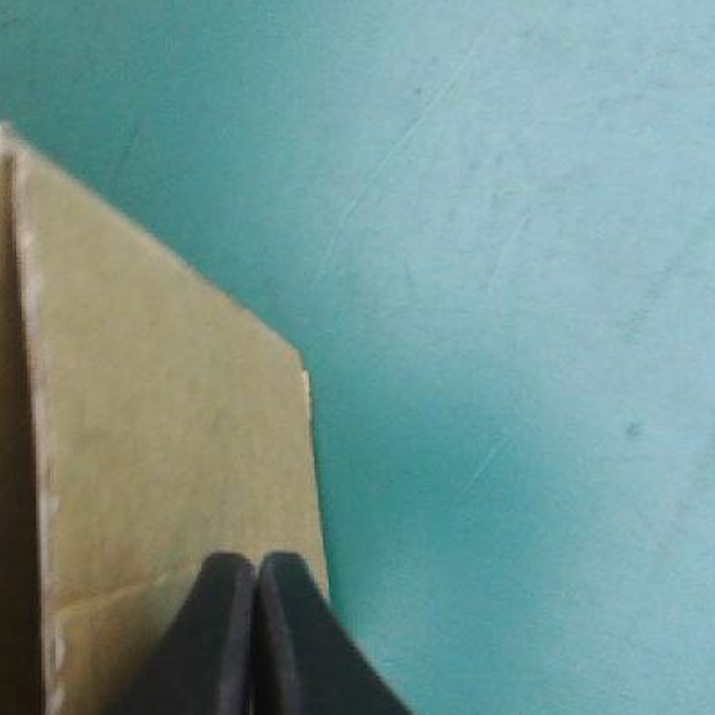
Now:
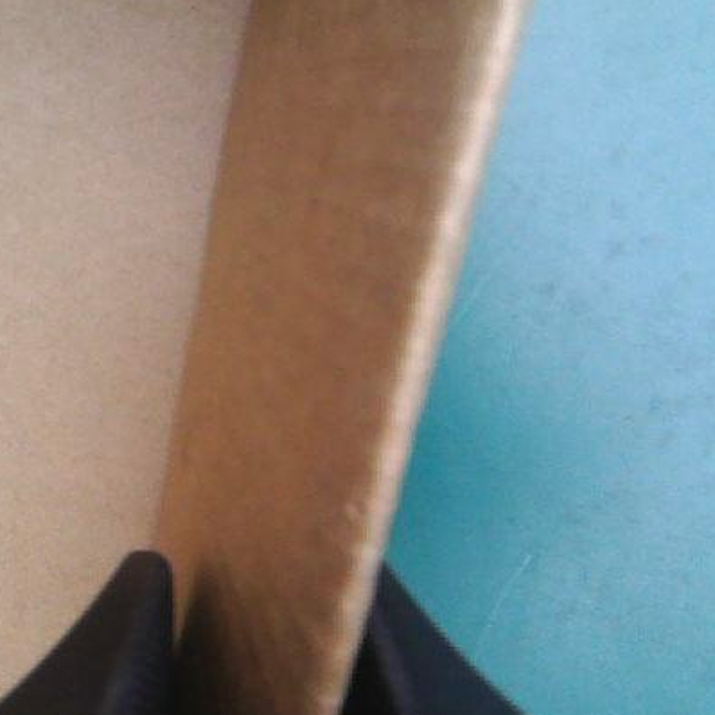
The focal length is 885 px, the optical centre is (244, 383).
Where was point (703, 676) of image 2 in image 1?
[670, 287]
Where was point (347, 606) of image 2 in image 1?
moved
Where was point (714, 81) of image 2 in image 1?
out of view
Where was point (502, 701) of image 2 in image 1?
on the gripper
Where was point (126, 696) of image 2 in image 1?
on the gripper
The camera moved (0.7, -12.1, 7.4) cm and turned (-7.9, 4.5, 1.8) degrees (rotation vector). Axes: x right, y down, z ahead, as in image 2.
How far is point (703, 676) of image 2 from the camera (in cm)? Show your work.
Same point in image 1: (670, 287)
Lens distortion: small
Without the rotation = (670, 287) rotated by (7.9, -4.5, -1.8) degrees = (592, 154)
Disparity in y = 154 - 676 = -522 px
Pixels from centre = 154 - 383 = -229 px
Depth = (focal length * move down - pixels from centre * move ahead) / disparity = (885 * (-12.1) - (-229) * 7.4) / (-522) = (-10708.5 - (-1694.6)) / (-522) = -9013.9 / (-522) = 17.3 cm
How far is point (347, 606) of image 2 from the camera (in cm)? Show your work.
Same point in image 1: it moved, so can't triangulate
Depth by eye: about 8.4 cm
